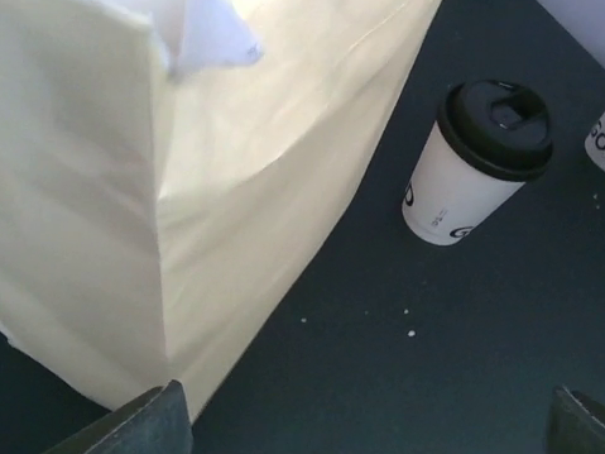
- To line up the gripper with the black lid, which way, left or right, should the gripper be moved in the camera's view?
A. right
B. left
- A
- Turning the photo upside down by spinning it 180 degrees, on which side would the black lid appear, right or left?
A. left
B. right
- A
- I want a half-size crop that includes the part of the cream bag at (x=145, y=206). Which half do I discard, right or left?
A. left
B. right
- B
